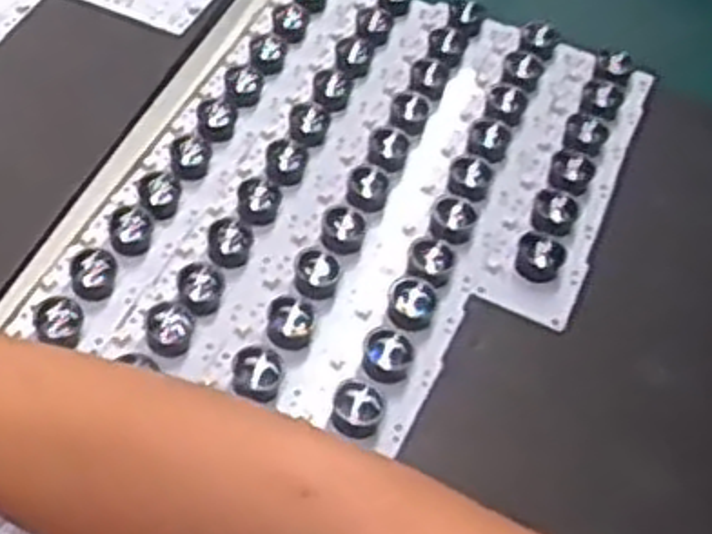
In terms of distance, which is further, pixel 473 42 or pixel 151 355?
pixel 473 42

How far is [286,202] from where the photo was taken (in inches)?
23.21

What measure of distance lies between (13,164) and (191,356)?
144mm

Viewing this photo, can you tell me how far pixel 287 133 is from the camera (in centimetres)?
61.5

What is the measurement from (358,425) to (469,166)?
0.17 meters

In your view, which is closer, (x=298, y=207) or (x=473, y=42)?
(x=298, y=207)

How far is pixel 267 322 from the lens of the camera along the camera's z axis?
1.757 ft

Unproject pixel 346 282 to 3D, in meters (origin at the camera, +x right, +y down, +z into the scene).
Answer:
(-0.006, 0.007, 0.566)

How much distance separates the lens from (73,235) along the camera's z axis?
0.55 meters

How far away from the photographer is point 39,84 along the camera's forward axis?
1.987 feet

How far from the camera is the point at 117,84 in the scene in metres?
0.62

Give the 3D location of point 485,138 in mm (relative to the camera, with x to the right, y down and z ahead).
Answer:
(66, -69, 632)

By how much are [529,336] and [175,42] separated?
256 millimetres

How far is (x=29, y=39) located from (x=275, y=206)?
17.9 centimetres

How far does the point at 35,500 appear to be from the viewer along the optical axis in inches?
14.41

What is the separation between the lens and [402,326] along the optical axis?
54.1cm

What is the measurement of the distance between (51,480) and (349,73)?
35.5 centimetres

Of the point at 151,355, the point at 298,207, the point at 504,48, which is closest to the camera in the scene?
the point at 151,355

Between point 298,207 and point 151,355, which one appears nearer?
point 151,355

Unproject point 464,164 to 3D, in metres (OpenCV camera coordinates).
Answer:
(0.053, -0.053, 0.608)

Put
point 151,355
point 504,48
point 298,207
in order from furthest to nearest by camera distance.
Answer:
point 504,48 > point 298,207 > point 151,355

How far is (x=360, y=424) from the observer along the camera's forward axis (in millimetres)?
506

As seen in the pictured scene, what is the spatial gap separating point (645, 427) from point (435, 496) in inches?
9.12
